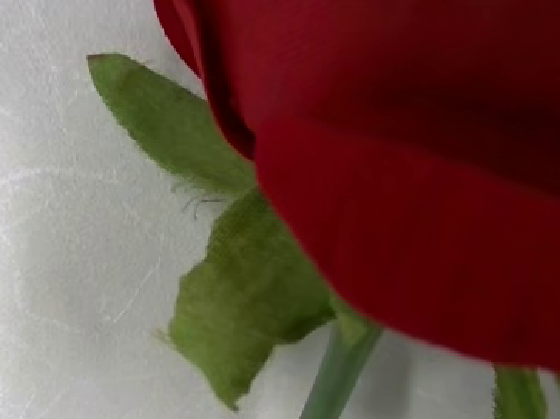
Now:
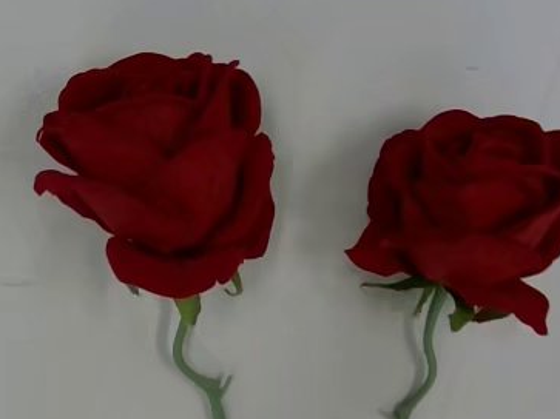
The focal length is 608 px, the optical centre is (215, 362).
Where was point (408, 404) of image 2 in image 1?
out of view
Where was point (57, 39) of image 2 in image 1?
out of view
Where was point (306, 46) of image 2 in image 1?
out of view
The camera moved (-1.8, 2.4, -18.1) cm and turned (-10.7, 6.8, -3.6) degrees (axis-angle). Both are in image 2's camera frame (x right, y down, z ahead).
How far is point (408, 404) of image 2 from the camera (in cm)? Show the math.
Same point in image 1: out of view, so can't triangulate
Depth by eye ≈ 31.4 cm
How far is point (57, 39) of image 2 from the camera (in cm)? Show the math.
Same point in image 1: out of view, so can't triangulate
Depth by eye ≈ 22.5 cm
